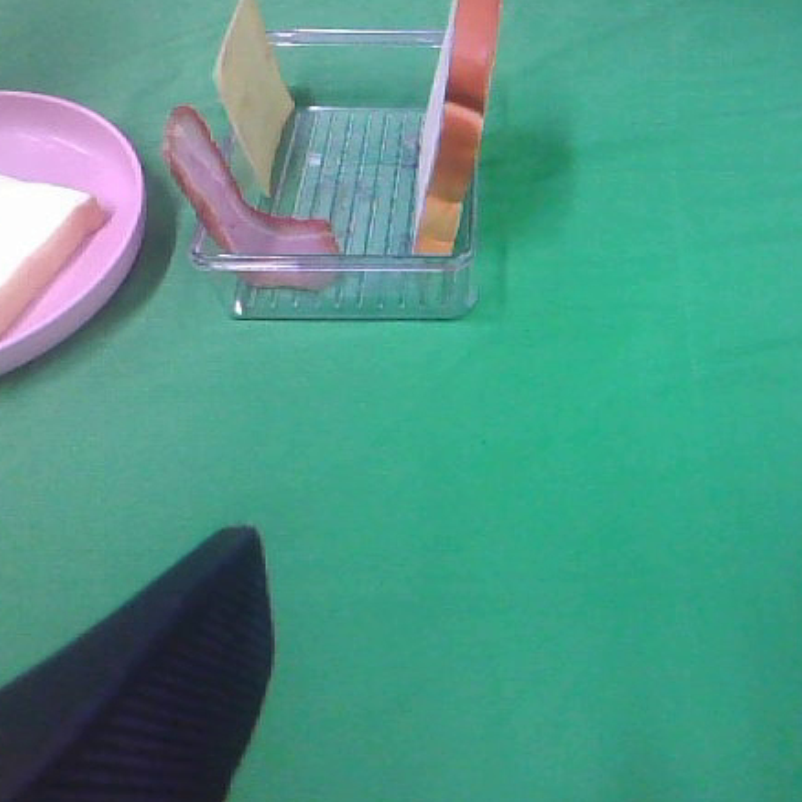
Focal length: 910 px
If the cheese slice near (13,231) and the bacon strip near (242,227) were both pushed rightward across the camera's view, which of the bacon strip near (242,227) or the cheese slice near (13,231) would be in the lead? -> The bacon strip
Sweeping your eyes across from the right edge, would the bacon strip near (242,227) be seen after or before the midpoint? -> After
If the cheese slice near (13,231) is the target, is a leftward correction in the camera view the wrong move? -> No
